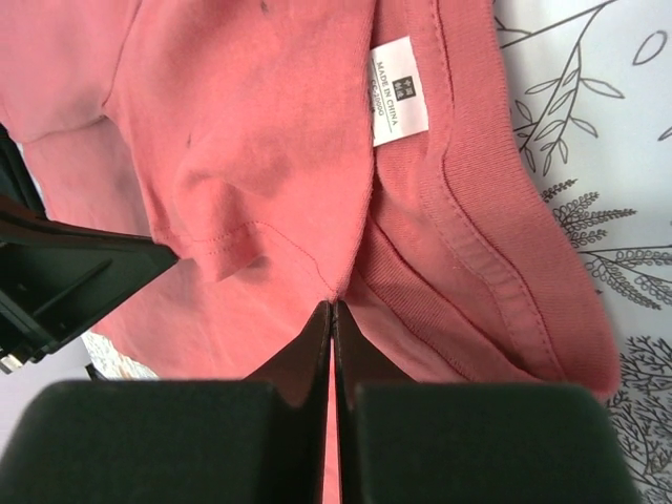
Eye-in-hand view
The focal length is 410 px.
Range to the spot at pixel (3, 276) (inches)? approx. 8.6 inches
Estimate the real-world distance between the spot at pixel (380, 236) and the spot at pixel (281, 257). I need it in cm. approx. 6.0 centimetres
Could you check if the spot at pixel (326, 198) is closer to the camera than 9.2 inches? yes
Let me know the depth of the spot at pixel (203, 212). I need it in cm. approx. 18.3 centimetres
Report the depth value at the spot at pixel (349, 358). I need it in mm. approx. 91 millimetres
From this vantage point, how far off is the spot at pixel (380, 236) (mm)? approx. 143 millimetres
